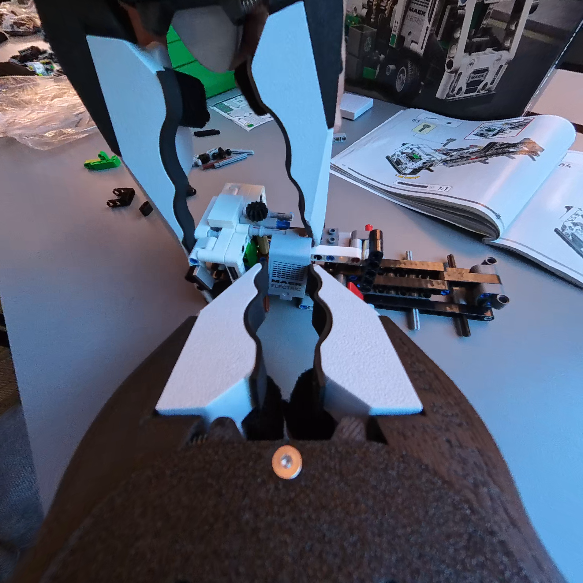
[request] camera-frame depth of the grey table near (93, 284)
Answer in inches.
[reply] approx. 8.6 in
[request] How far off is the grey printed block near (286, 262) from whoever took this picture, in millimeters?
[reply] approx. 145 mm
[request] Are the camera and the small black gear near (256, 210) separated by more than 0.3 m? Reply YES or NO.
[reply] NO
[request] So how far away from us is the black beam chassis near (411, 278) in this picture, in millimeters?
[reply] approx. 180 mm
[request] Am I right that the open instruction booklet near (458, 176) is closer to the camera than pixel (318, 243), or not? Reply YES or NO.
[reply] NO
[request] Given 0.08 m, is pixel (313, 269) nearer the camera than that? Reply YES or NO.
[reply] NO
